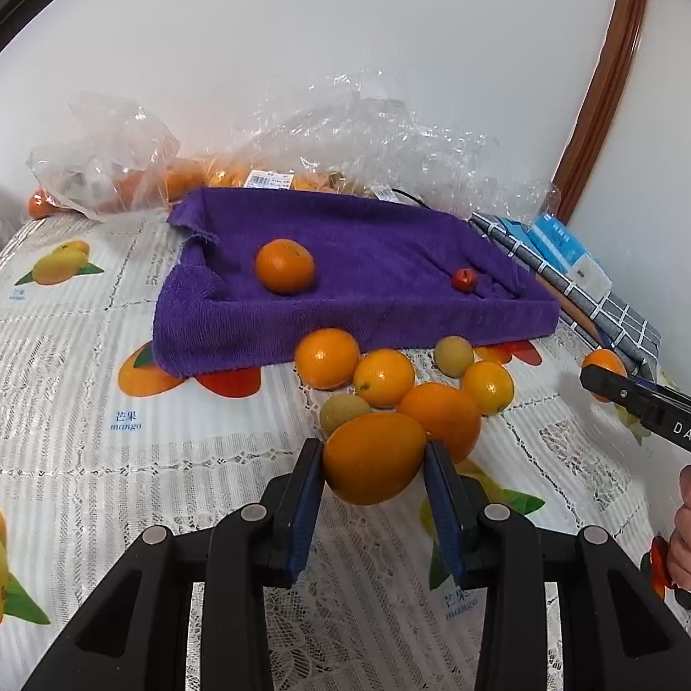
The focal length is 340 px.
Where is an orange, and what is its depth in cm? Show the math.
Location: (372, 456)
Edge pixels: (323, 460), (422, 457)
Size in the image = sqrt((422 - 323)**2 + (460 - 457)**2) = 99 px
True size ~ 3.3 cm
Distance = focal length * true size / size in the image = 340 * 3.3 / 99 = 11.3 cm
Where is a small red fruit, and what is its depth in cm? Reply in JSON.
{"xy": [463, 282], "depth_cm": 30.8}
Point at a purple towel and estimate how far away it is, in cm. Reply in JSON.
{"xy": [386, 260], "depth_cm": 32.0}
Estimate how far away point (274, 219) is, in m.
0.308
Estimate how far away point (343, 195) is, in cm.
34.6
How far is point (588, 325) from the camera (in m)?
0.341
